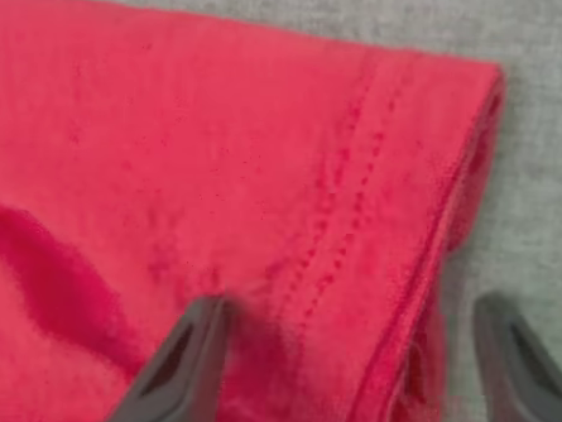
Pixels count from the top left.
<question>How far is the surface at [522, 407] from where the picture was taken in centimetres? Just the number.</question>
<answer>7.7</answer>
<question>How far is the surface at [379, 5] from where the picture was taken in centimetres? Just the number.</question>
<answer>11.3</answer>
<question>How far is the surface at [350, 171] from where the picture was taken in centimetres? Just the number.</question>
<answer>10.7</answer>
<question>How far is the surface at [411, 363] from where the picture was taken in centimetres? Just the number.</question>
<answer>10.5</answer>
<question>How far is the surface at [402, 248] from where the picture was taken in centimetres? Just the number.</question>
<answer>10.1</answer>
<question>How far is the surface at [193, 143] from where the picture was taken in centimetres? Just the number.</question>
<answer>12.1</answer>
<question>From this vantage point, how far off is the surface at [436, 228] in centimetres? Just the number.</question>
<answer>9.9</answer>
